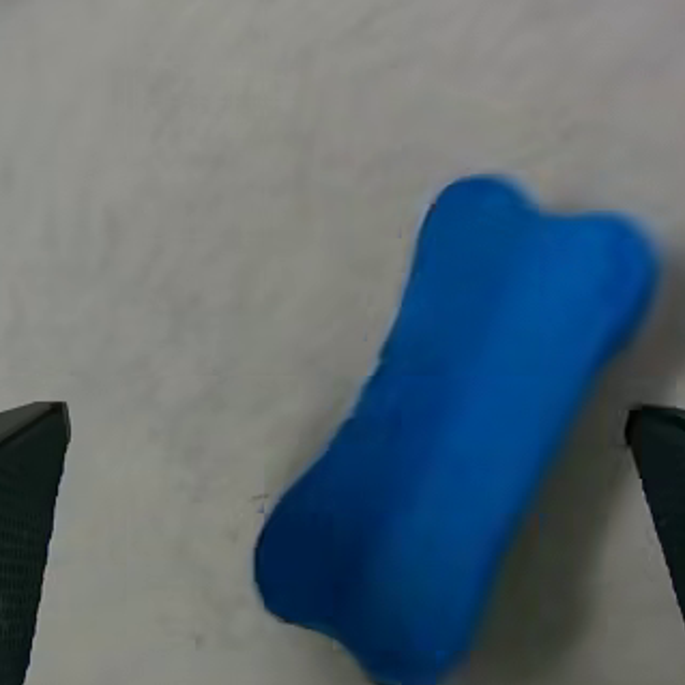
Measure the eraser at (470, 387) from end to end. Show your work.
True size ~ 6.6 cm
Edge pixels: (338, 641), (562, 212)
Apparent size = sqrt((562 - 338)**2 + (641 - 212)**2) = 484 px
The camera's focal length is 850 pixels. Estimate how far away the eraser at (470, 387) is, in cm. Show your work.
Depth = focal length * true size / apparent size = 850 * 6.6 / 484 = 11.6 cm
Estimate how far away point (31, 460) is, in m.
0.09
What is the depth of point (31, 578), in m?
0.09
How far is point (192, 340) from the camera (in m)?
0.15
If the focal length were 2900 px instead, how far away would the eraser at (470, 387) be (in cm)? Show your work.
Depth = focal length * true size / apparent size = 2900 * 6.6 / 484 = 39.5 cm
